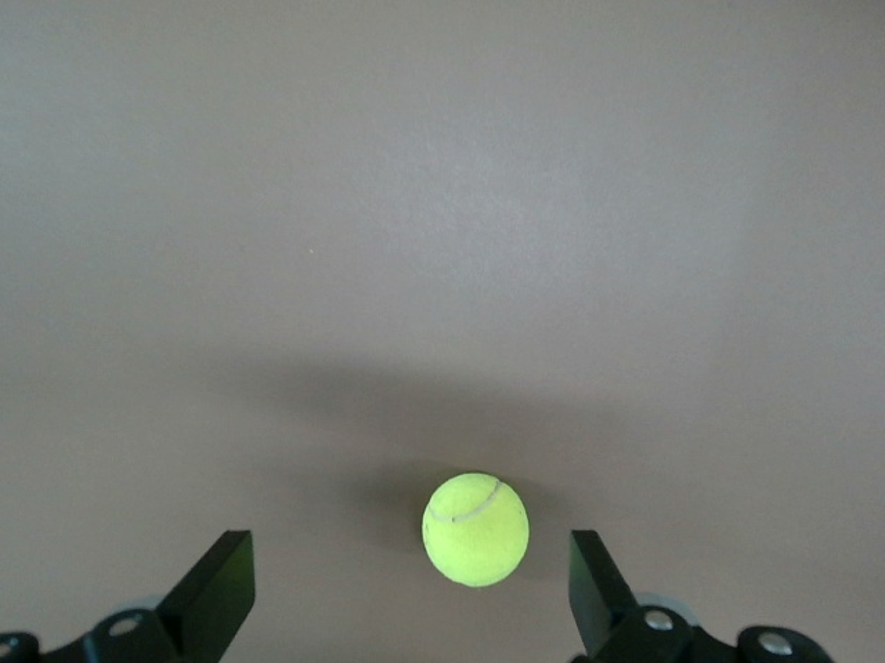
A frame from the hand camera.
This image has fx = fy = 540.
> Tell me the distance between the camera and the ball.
12.2 inches
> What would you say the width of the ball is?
2.6 inches
